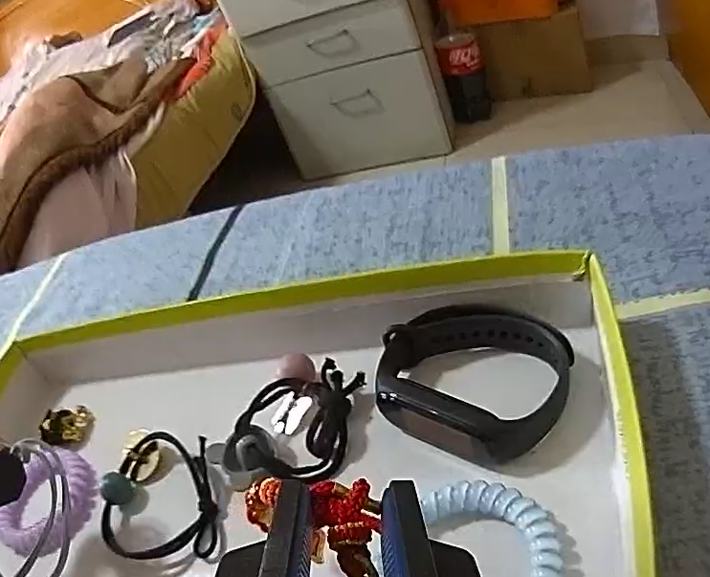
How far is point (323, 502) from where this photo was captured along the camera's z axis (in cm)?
12.7

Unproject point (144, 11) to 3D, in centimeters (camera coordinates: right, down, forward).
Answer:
(-57.1, -77.9, 143.2)

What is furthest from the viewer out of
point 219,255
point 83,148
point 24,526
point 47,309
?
point 83,148

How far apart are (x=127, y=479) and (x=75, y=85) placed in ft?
3.713

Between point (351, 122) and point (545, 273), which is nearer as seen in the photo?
point (545, 273)

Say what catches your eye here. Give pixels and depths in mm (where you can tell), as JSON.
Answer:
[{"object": "pale blue coil tie", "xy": [499, 534]}, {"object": "red knotted charm", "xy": [345, 520], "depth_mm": 123}]

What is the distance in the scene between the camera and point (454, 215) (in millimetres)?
270

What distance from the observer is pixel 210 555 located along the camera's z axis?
17.4 cm

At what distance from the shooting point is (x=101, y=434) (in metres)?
0.240

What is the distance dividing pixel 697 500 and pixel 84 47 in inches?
69.73

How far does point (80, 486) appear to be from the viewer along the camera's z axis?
8.33 inches

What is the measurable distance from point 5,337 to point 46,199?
0.464 metres

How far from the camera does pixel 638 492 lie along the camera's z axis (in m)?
0.120

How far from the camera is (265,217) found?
33.0 centimetres

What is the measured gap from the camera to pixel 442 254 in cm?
25.1

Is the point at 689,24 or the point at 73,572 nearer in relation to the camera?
the point at 73,572

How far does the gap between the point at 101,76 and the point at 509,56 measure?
98.1 centimetres

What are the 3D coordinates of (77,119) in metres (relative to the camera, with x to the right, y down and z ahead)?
(-0.486, -0.312, 0.939)
